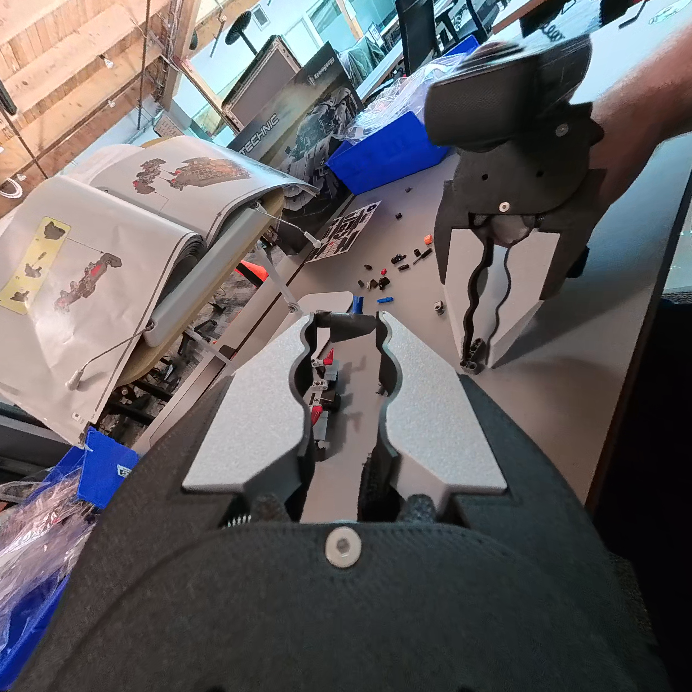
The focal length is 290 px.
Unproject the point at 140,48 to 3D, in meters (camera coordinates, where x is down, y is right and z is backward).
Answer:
(-5.106, -3.539, -4.989)

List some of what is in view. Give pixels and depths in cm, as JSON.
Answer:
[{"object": "blue pin", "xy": [357, 304], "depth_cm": 30.1}, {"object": "open instruction booklet", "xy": [112, 243], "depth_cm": 30.4}, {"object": "sticker sheet", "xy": [344, 232], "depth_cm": 63.6}, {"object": "beam", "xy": [472, 354], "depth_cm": 23.8}, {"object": "set box", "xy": [299, 123], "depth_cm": 66.4}, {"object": "blue bin", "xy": [385, 157], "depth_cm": 57.8}]

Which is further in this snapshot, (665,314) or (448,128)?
(665,314)

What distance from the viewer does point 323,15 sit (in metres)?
4.985

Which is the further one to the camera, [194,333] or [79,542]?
[79,542]

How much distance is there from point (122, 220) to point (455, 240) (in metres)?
0.337

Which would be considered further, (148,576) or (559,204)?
(559,204)

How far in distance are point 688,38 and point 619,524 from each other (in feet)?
0.861

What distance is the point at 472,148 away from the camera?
0.129 meters

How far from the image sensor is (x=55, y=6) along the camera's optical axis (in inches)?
122.07

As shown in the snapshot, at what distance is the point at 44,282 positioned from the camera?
30.1 cm

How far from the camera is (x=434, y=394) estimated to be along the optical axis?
0.086 meters

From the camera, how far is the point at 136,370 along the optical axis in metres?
0.300

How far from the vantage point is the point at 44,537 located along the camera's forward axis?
0.396 m

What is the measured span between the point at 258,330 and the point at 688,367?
0.580 meters

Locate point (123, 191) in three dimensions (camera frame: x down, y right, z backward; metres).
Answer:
(-0.189, -0.272, -0.355)

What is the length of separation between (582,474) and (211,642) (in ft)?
0.645

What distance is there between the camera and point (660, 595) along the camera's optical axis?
0.411 ft
